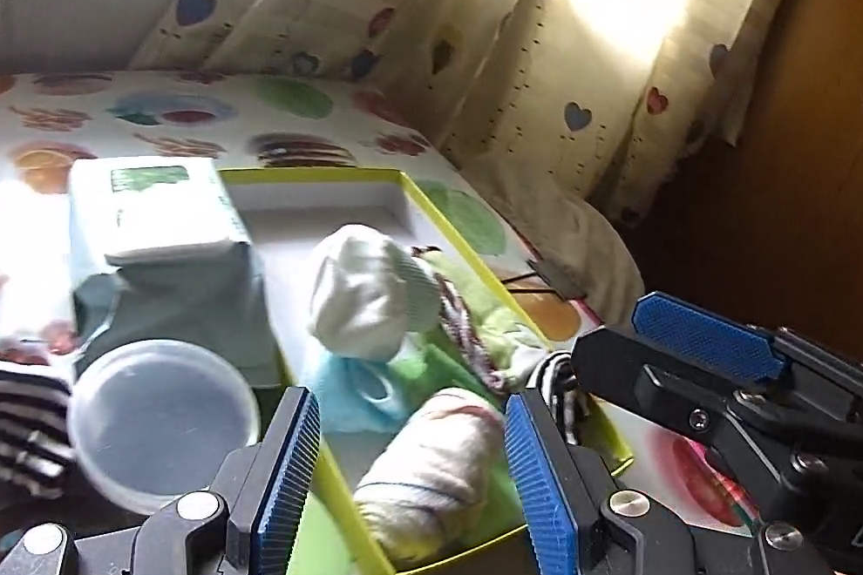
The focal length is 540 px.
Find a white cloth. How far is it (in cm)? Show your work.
Pixel: (374, 293)
Endpoints: (370, 360), (379, 231)
Size in pixels = sqrt((379 - 370)**2 + (360 - 231)**2) = 129 px
Physical size ~ 6.3 cm
Distance from the camera = focal length * physical size / size in pixels = 540 * 6.3 / 129 = 26.4 cm
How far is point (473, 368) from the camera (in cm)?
28.2
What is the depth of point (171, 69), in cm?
54.4
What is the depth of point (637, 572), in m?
0.06
